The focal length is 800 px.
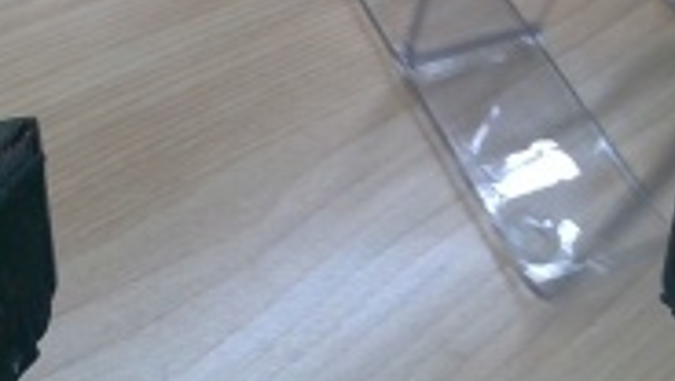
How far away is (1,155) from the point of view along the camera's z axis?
91 mm

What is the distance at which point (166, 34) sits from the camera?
232 millimetres

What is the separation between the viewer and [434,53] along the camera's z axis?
24.0 centimetres

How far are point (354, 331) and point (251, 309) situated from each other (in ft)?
0.082

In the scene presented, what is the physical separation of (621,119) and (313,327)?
113mm

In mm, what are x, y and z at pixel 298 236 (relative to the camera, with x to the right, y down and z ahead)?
(-10, 12, 203)

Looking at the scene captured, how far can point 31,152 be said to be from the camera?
0.096m

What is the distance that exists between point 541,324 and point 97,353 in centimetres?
10.6

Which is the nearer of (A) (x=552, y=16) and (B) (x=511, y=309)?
(B) (x=511, y=309)

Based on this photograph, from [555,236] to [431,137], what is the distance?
0.043 m

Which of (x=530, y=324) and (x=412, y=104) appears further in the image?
(x=412, y=104)

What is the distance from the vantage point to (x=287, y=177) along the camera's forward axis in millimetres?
211

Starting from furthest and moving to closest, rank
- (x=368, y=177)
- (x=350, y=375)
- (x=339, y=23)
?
1. (x=339, y=23)
2. (x=368, y=177)
3. (x=350, y=375)

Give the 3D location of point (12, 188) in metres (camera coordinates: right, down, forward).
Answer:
(-0.037, 0.000, 0.089)

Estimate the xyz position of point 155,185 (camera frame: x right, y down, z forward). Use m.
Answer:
(-0.047, -0.001, 0.205)

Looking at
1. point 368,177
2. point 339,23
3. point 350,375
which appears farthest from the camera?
point 339,23

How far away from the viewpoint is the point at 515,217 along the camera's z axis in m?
0.213

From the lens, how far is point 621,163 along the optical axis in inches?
8.93

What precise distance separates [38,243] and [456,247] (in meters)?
0.129

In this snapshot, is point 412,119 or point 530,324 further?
point 412,119

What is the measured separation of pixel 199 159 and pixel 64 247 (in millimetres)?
42

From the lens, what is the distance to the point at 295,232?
0.666ft

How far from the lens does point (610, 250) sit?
0.695 feet
